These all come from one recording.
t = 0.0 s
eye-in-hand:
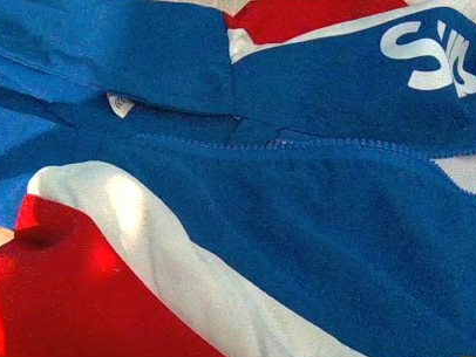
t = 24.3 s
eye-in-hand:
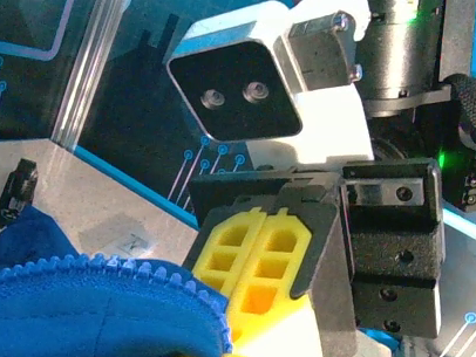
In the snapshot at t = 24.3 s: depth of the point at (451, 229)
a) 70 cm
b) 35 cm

a)

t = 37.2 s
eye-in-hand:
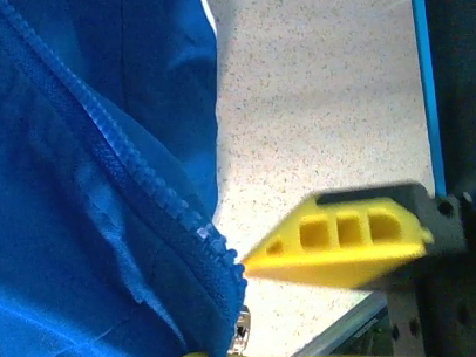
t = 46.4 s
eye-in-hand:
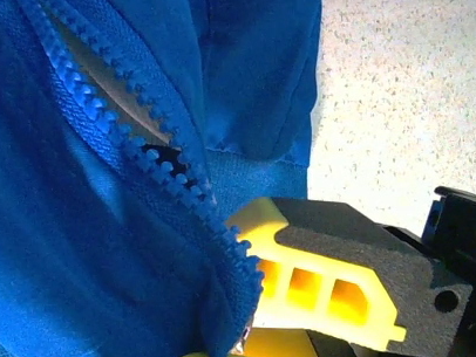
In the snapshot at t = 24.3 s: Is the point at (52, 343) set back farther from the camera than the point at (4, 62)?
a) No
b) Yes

a)

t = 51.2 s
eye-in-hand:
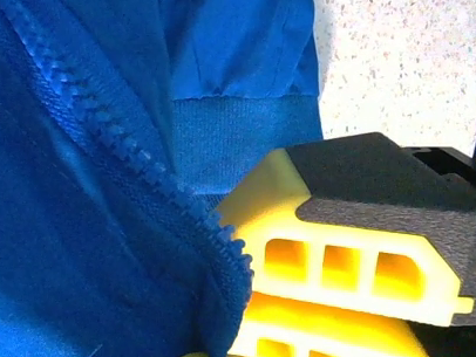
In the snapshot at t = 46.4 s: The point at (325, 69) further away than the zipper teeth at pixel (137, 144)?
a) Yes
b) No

a)

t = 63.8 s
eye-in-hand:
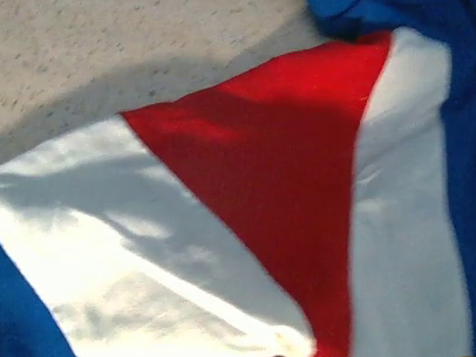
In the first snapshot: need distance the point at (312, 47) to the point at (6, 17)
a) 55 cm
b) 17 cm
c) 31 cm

b)

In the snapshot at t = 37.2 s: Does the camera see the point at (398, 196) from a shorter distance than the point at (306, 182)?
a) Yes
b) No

a)

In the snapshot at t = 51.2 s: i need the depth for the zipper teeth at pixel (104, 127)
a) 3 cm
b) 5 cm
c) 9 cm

c)

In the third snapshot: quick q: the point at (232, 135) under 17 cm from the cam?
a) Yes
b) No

b)

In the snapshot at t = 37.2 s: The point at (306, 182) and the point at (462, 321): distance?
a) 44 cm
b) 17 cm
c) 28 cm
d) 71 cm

c)

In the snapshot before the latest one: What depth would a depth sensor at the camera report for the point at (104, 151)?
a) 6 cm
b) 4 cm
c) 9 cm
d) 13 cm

c)

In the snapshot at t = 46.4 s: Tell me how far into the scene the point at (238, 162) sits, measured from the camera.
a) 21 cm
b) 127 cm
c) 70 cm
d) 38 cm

a)

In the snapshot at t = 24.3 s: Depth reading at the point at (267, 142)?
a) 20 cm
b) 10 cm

a)

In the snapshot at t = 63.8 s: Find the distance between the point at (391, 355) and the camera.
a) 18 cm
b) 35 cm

a)

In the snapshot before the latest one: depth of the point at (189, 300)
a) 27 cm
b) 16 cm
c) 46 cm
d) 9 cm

d)

